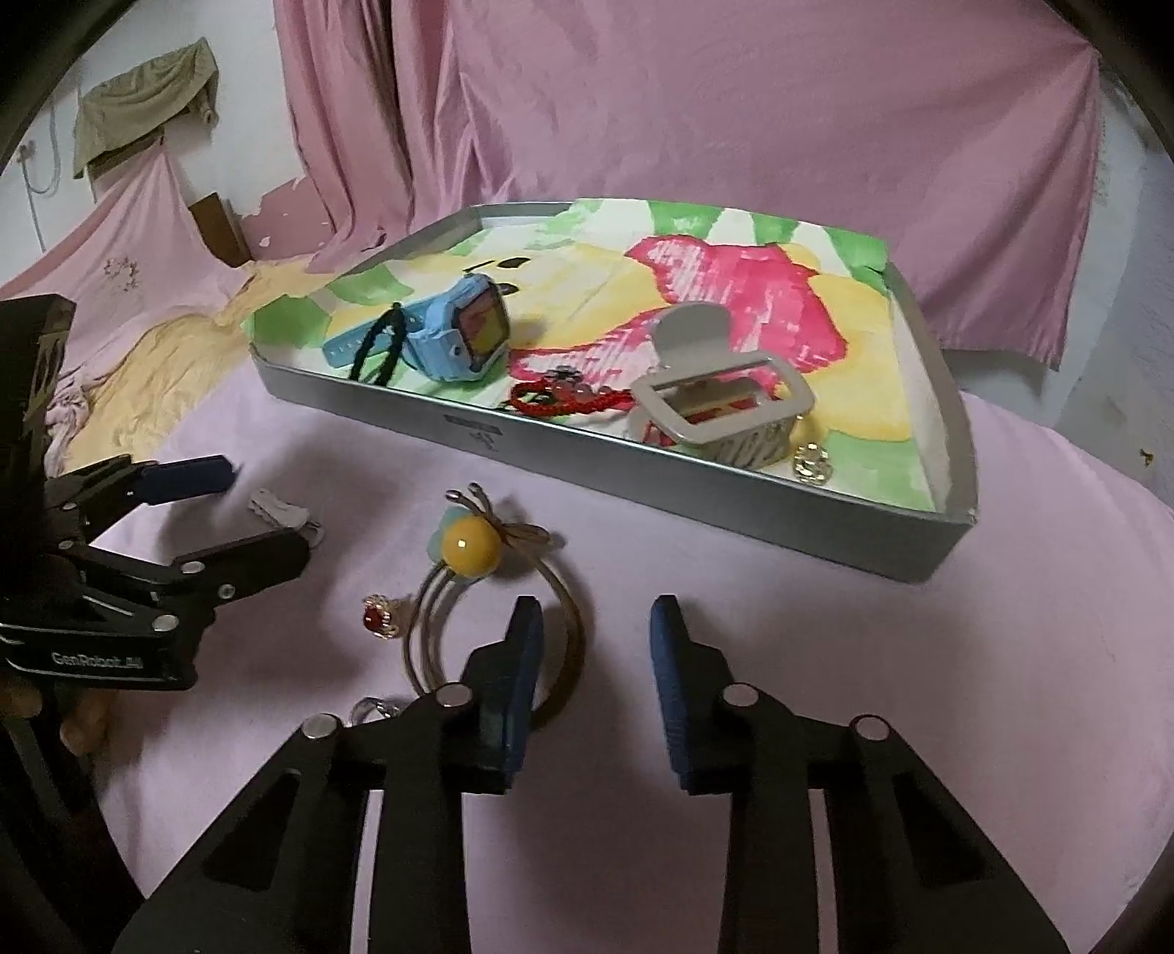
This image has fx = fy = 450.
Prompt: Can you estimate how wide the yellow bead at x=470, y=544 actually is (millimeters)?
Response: About 18 millimeters.

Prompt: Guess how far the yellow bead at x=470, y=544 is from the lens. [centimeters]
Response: About 12.3 centimeters.

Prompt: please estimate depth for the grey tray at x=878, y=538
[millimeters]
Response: About 113 millimeters.

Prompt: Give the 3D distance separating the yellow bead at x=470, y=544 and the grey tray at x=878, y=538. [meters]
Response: About 0.119 meters.

